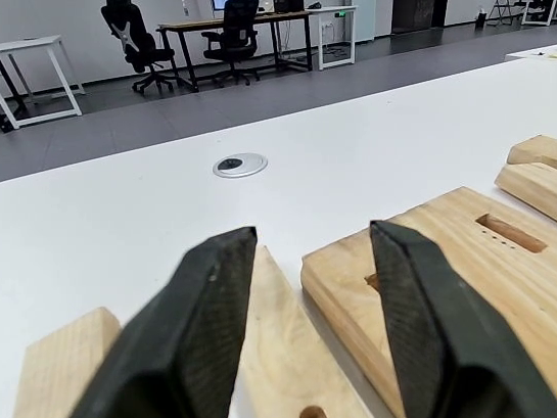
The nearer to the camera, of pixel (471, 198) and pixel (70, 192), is pixel (471, 198).
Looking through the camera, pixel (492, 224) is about 7.4 inches away.
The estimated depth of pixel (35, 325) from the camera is 7.6 inches.
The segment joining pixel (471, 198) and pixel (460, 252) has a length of 2.3 inches.
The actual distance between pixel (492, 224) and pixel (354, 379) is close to 5.2 inches.
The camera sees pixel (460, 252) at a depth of 6.6 inches.
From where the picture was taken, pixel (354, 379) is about 5.5 inches away.
